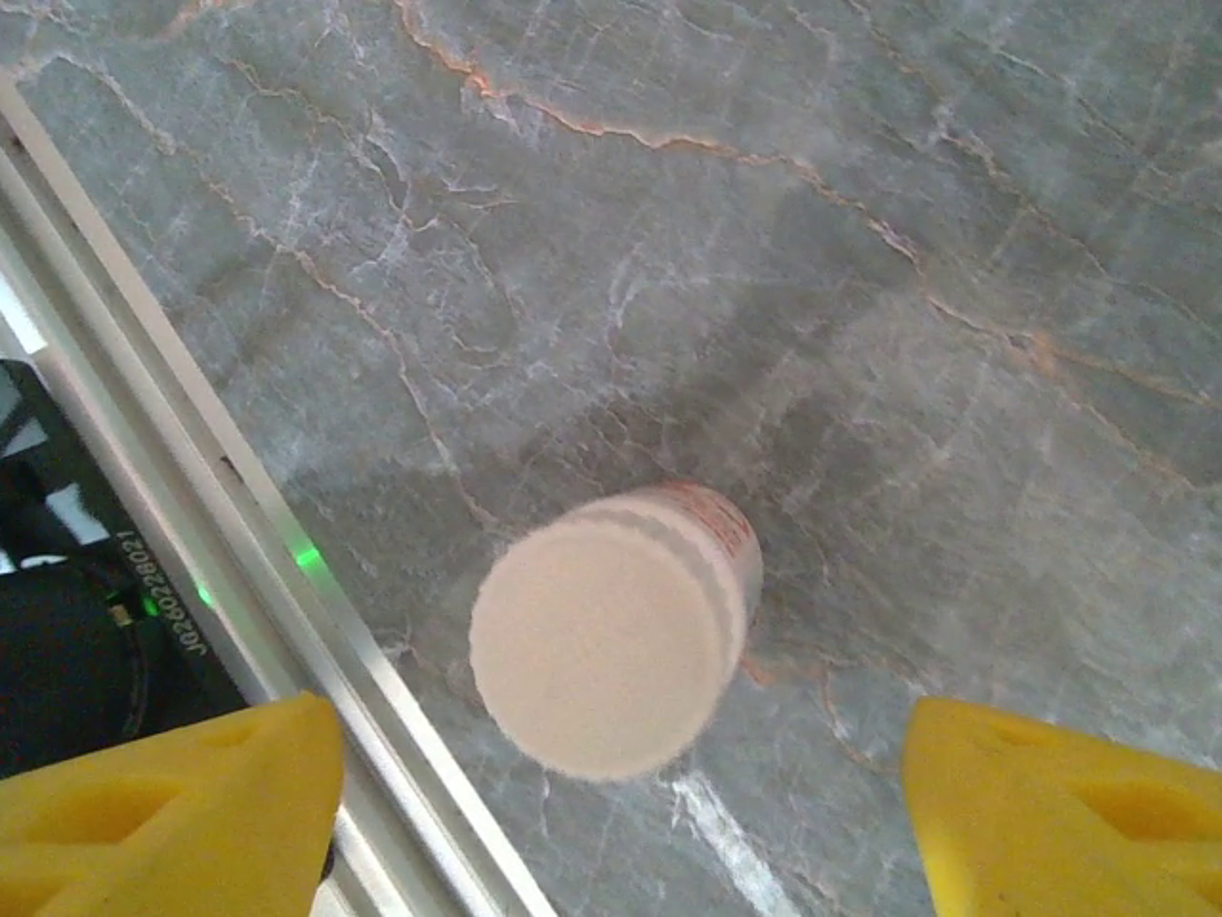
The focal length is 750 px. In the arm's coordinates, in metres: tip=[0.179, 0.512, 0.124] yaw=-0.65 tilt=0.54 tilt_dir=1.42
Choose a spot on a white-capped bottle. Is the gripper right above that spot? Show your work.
White-capped bottle: pixel (604, 640)
Where the gripper would land: (655, 689)
Gap right in the picture ≈ -0.008 m
Gap up in the picture ≈ 0.007 m
Picture right, in the arm's axes = (cos(yaw), sin(yaw)) = (cos(-0.65), sin(-0.65)) = (0.796, -0.605)
Picture up, in the arm's axes = (-sin(yaw), cos(yaw)) = (0.605, 0.796)
Move = gap right · picture right + gap up · picture up = -0.008 · (0.796, -0.605) + 0.007 · (0.605, 0.796) = (-0.002, 0.010) m
Target = tip + move = (0.179, 0.512) + (-0.002, 0.010) = (0.177, 0.522) m
Length of the move = √((-0.002)² + 0.010²) = 0.010 m
Lined up (within 0.02 m)? 0.010 < 0.02, so yes
